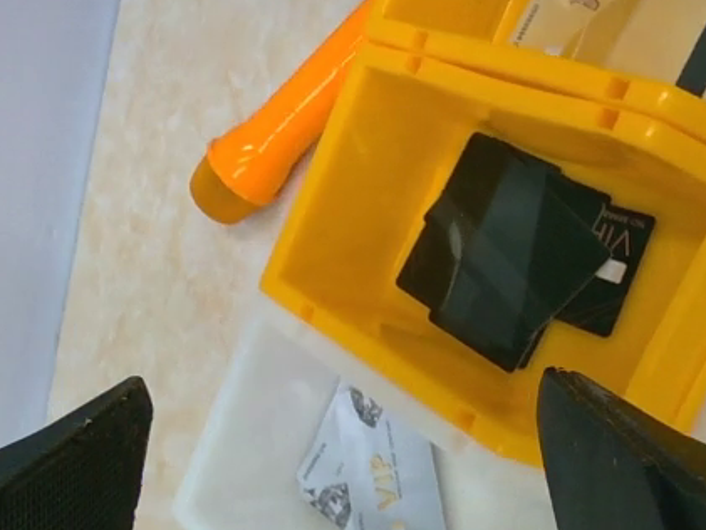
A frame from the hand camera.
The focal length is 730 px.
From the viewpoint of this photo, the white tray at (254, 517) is 35.6 centimeters away.
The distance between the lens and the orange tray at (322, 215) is 33.0 centimeters.
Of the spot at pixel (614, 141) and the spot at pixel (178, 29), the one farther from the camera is the spot at pixel (178, 29).
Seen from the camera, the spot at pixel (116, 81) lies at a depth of 59.1 centimeters.
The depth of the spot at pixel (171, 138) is 52.8 centimeters.
